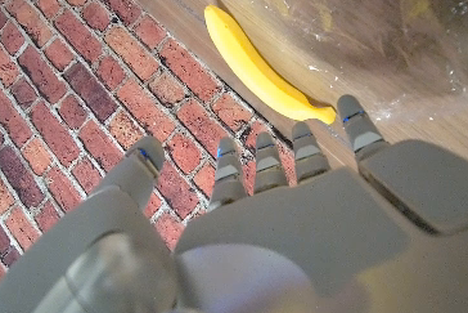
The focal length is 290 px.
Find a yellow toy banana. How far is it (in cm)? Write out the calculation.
Pixel: (264, 71)
Edges: (206, 22), (314, 119)
Size in the image = sqrt((314 - 206)^2 + (119 - 22)^2) = 145 px
Actual size ≈ 15.4 cm
Depth = focal length * actual size / size in the image = 290 * 15.4 / 145 = 30.8 cm
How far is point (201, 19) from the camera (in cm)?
41.4
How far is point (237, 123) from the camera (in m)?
0.660
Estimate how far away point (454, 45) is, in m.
0.128
